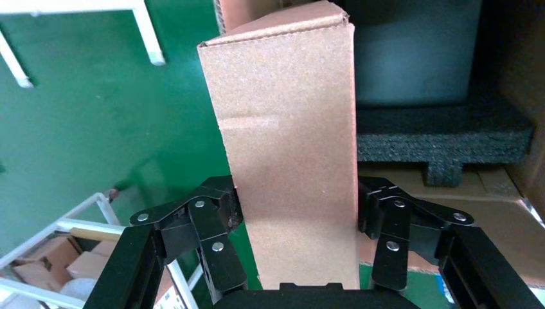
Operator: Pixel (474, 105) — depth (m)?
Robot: I'd estimate 0.373 metres.
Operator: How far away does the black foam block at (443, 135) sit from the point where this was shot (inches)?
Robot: I'd say 12.7 inches.
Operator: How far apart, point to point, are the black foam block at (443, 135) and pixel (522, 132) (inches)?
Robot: I get 2.9 inches.
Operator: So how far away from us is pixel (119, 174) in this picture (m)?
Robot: Close to 1.883 metres.
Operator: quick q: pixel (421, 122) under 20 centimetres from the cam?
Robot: no
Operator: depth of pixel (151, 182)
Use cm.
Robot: It's roughly 181.4 centimetres from the lens.
